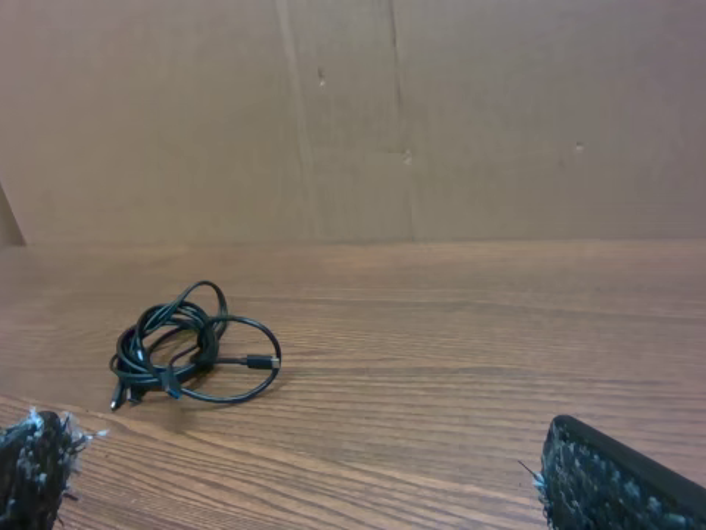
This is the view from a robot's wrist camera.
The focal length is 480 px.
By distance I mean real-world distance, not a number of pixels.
The Euclidean distance from the spot at x=462, y=480 to the spot at x=319, y=324 measures twenty-three centimetres.
Seen from the camera, of the spot at x=319, y=324 and the spot at x=575, y=345 the further one is the spot at x=319, y=324.
A string stretched from the spot at x=34, y=28 to the spot at x=575, y=345 would measure eighty-seven centimetres.
The z-distance from the camera to the spot at x=462, y=480 is thirty centimetres.
Between the spot at x=65, y=65 and the spot at x=409, y=433, the one more in the foreground is the spot at x=409, y=433.
The distance between the lens and the spot at x=34, y=28 is seventy-one centimetres.
